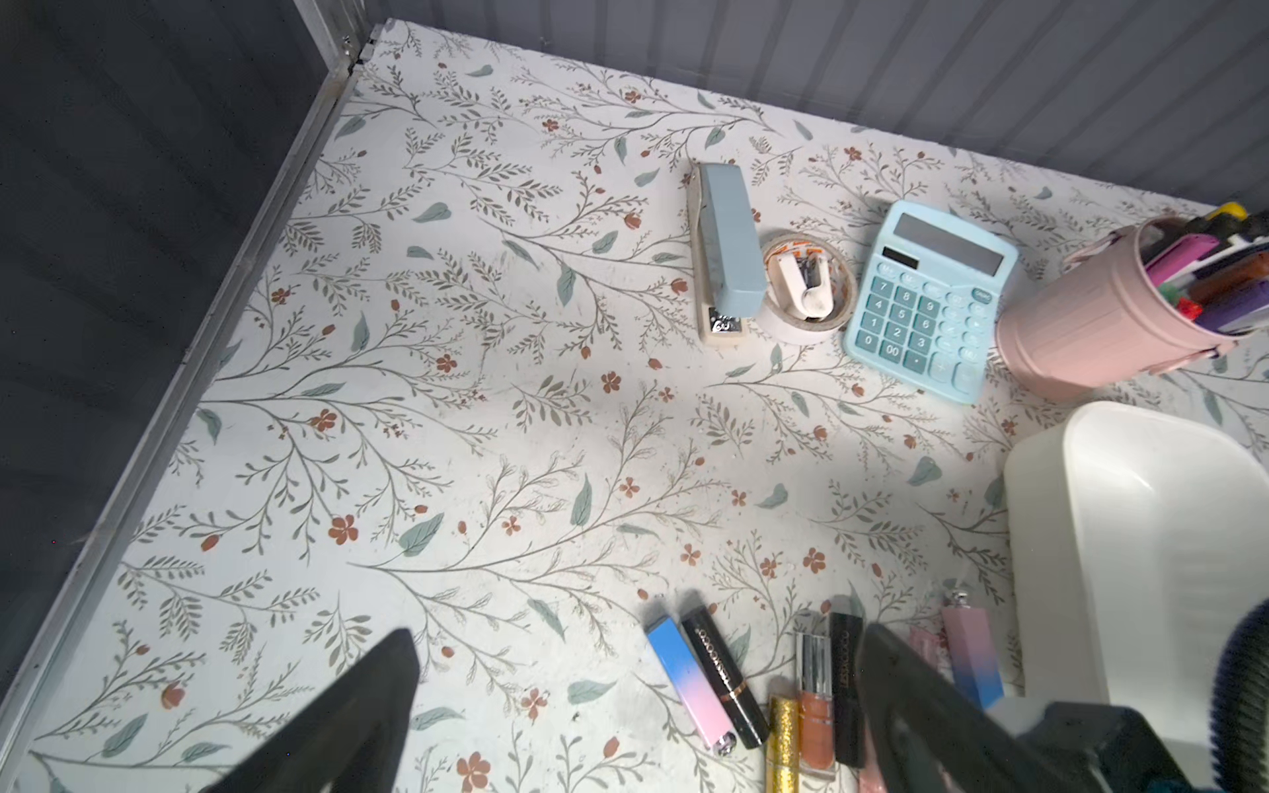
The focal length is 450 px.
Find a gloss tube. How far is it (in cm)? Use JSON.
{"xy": [676, 656], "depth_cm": 27.7}
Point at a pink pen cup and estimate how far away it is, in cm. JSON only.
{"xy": [1099, 328], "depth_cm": 33.0}
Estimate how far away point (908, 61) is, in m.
0.429
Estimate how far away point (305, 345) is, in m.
0.335
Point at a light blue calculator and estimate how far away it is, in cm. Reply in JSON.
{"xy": [922, 323], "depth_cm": 38.0}
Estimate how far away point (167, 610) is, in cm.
27.2
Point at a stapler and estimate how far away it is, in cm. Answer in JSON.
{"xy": [729, 268], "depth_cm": 32.4}
